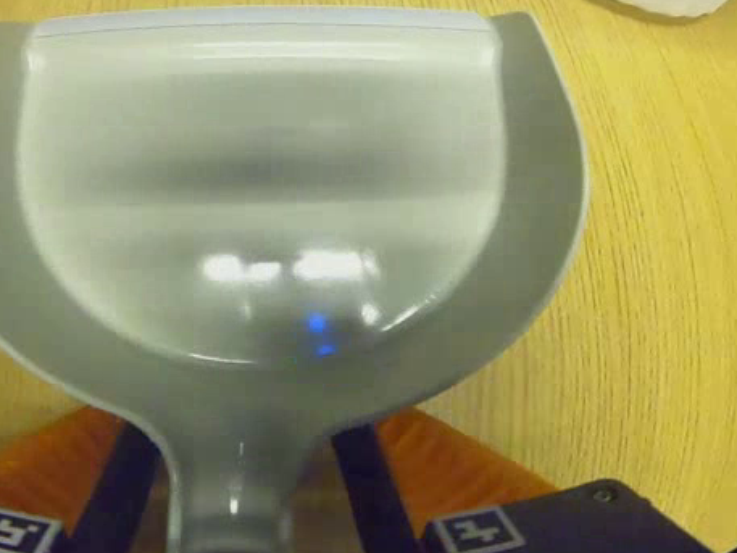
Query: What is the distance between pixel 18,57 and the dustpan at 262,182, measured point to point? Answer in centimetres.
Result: 10.8 cm
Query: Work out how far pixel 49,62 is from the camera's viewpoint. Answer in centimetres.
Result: 14.5 cm
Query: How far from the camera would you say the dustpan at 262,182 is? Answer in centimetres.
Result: 16.1 cm
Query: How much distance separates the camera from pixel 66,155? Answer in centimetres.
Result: 14.8 cm
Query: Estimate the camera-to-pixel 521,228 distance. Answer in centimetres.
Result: 16.2 cm
